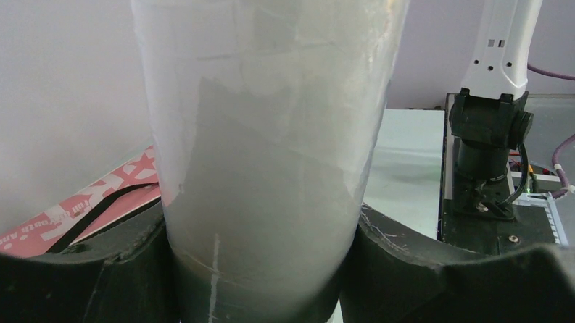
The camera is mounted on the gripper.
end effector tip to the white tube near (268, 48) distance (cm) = 10.1
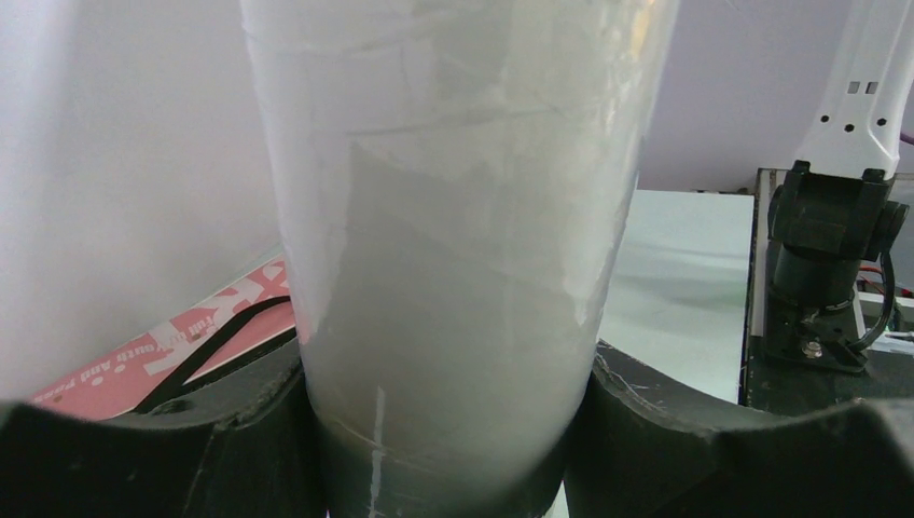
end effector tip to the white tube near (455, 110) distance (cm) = 10.0
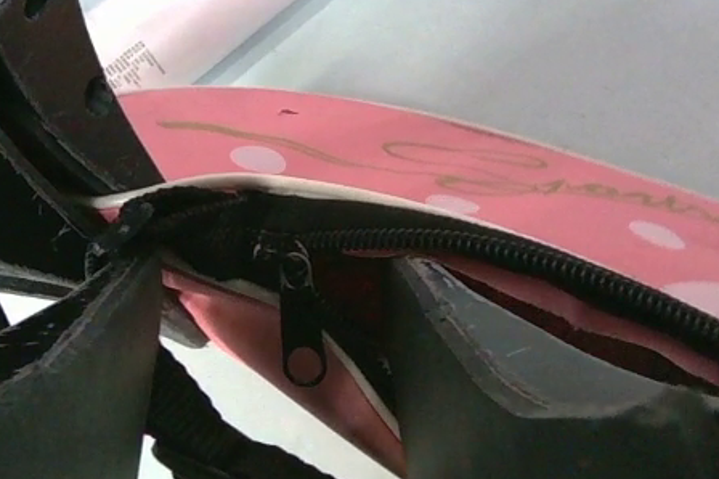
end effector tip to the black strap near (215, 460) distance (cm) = 4.2
